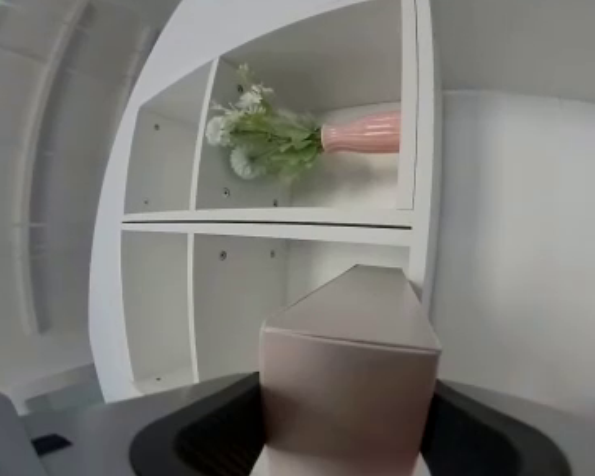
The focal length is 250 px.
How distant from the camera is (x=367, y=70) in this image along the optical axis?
36.2 cm

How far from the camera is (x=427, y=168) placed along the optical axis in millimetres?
193

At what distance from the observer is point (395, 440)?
0.205 feet

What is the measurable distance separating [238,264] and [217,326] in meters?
0.115

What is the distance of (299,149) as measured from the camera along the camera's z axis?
35.6cm

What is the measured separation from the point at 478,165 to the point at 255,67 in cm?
42.9

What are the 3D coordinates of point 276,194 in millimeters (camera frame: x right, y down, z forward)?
(-45, -90, 519)

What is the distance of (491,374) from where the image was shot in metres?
0.322

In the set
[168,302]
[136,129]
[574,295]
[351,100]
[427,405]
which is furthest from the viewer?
[168,302]

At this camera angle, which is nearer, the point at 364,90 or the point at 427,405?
the point at 427,405

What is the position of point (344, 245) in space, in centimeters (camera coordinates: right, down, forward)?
(9.6, 1.4, 49.5)

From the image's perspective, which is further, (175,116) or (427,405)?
(175,116)

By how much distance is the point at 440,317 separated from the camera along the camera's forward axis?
0.387m

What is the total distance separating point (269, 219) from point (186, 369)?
0.628m

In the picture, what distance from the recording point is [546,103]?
28.4 cm

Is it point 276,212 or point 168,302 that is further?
point 168,302

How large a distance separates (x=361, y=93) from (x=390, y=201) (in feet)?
0.719

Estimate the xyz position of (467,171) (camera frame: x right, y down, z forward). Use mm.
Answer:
(298, -127, 372)

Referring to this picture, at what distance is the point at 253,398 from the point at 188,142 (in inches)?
28.49

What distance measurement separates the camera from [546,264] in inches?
11.26

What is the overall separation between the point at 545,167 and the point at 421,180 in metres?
0.340

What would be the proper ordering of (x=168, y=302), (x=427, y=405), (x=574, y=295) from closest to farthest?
(x=427, y=405) → (x=574, y=295) → (x=168, y=302)

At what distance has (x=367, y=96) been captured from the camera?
1.447 feet
